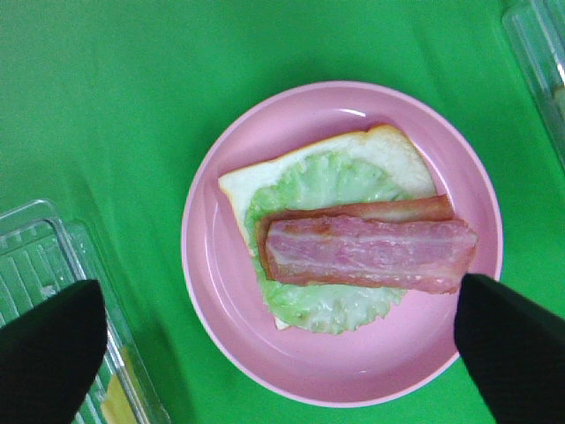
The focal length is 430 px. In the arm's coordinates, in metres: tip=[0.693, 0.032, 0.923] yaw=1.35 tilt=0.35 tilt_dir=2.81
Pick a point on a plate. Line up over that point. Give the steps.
Plate: at (369, 366)
Where the gripper would land: (264, 237)
Gap right in the image: about 0.076 m
Gap up in the image: about -0.091 m
Image right, in the arm's axes = (cos(yaw), sin(yaw)) = (cos(1.35), sin(1.35)) = (0.219, 0.976)
Image up, in the arm's axes = (-sin(yaw), cos(yaw)) = (-0.976, 0.219)
Move = gap right * image right + gap up * image up = 0.076 * (0.219, 0.976) + (-0.091) * (-0.976, 0.219) = (0.105, 0.054) m
Goal = tip + move = (0.693, 0.032) + (0.105, 0.054) = (0.798, 0.086) m
Length of the move = sqrt(0.105^2 + 0.054^2) = 0.118 m
Already lined up (within 0.02 m)? 0.118 >= 0.02, so no
